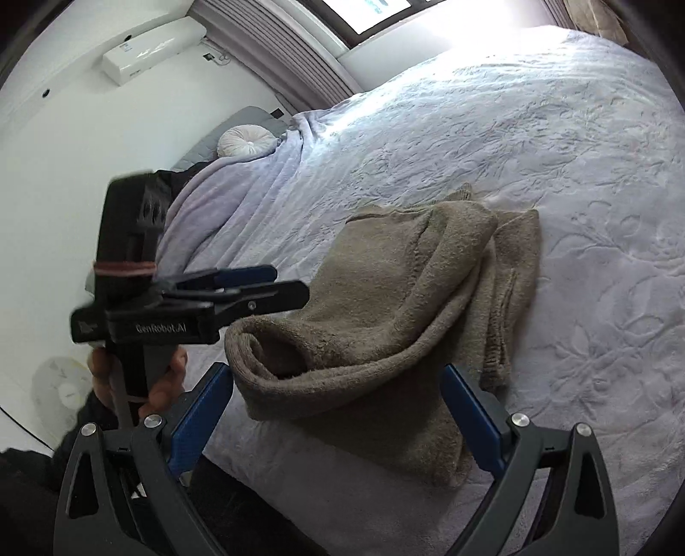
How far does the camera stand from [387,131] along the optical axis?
1.961ft

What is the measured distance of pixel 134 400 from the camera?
0.156 m

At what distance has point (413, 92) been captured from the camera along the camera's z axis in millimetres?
734

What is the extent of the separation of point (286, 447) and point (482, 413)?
0.236 m

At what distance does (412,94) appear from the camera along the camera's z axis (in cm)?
72.0

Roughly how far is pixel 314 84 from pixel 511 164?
2.116 metres

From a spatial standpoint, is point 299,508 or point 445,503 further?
point 299,508

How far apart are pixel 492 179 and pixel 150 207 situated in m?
0.354

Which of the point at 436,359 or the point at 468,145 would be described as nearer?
the point at 436,359

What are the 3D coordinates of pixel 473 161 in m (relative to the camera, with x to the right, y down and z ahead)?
(0.198, -0.185, 0.309)

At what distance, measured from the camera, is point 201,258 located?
0.858m

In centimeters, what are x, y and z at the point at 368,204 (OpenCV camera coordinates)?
(5.6, -15.2, 44.5)

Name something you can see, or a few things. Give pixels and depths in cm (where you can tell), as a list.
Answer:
- round white cushion (246,141): 130.1 cm
- garment (398,308)

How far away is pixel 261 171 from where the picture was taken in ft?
3.536

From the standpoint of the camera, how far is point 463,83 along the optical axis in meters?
0.502

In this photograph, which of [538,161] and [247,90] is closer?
[538,161]

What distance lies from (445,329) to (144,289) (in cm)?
21.2

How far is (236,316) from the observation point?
158 millimetres
